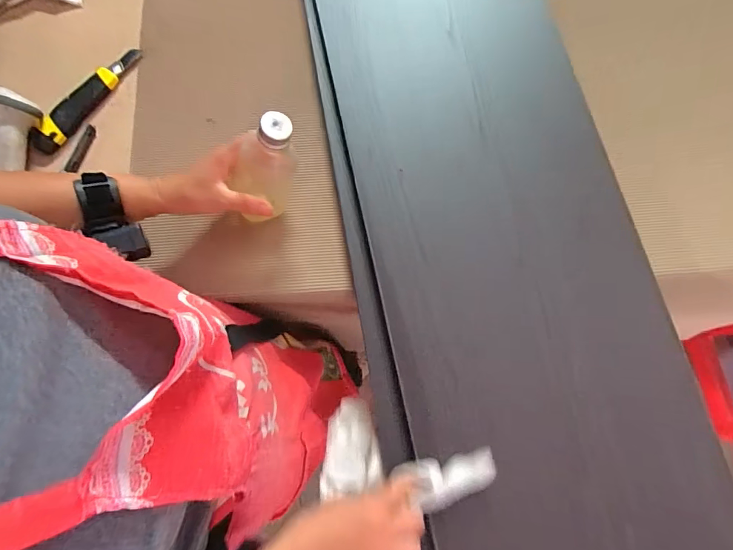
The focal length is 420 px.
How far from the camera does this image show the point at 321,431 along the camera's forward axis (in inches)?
22.71

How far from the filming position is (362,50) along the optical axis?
601 mm

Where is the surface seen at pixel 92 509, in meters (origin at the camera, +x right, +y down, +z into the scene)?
(-0.128, 0.109, 0.195)

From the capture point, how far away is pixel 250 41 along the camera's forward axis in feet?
1.968

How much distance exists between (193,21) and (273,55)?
0.135m

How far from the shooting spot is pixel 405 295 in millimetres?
517

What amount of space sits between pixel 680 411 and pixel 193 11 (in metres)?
0.812

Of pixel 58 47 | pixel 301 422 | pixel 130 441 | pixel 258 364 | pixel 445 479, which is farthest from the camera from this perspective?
pixel 58 47

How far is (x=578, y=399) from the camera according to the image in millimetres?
473

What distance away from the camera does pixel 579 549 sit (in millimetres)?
415

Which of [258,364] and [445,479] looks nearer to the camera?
[445,479]

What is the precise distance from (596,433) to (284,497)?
349 millimetres

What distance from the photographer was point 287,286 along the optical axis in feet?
1.713

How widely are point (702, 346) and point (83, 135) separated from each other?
153.2 centimetres

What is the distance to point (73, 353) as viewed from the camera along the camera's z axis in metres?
0.240

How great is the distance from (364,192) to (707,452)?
1.560 ft

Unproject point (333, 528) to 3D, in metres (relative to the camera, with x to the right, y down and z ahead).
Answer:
(-0.029, 0.224, 0.370)

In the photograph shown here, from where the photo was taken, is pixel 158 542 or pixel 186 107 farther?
pixel 186 107

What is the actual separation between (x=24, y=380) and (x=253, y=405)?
240 mm

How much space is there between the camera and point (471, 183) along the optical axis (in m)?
0.565

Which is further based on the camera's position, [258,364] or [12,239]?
[258,364]

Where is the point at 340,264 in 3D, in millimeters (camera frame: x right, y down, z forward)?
(-33, -13, 535)

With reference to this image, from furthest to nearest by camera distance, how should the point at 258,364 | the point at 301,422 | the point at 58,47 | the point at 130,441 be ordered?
the point at 58,47
the point at 301,422
the point at 258,364
the point at 130,441
